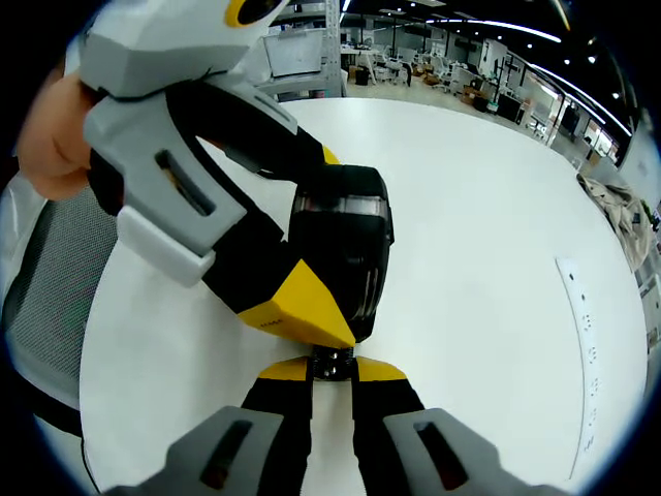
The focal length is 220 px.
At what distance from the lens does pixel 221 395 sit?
0.111m

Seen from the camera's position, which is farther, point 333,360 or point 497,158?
point 497,158

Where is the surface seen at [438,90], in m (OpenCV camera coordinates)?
(2.178, -3.467, 3.239)

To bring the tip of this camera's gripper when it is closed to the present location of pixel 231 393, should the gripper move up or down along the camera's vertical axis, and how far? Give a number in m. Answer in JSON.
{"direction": "down", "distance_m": 0.030}

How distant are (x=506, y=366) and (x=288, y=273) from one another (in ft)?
0.563

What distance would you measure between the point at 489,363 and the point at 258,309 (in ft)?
0.520

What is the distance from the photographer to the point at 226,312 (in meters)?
0.145

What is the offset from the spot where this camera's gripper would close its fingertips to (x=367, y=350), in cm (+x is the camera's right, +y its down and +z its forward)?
(1.7, 0.0, 0.4)

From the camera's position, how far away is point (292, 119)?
114 millimetres

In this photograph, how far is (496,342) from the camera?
124 mm

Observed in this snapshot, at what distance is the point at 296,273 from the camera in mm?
68

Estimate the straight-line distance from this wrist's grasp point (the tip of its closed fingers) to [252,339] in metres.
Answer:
0.061

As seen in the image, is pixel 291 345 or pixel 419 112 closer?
pixel 291 345

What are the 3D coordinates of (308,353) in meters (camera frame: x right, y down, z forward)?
(-0.017, 0.063, 0.130)

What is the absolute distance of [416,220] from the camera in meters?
0.191

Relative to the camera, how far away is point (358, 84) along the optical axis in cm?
310.1

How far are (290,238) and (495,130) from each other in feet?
1.928

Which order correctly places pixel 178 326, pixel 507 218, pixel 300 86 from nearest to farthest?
pixel 178 326 < pixel 507 218 < pixel 300 86

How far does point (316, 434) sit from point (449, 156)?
34.9 cm

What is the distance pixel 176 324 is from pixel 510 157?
21.67 inches

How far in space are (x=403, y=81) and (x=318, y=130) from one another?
15.141 feet

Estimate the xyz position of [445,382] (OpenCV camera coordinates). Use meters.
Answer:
(0.073, 0.084, 0.113)

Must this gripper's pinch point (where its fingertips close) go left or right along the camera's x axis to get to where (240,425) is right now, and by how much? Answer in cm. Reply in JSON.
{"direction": "left", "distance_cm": 3.4}

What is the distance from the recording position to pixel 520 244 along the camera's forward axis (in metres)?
0.174

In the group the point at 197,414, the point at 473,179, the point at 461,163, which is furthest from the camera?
the point at 461,163

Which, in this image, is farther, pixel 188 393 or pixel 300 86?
pixel 300 86

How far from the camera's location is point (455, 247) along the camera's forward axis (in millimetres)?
173
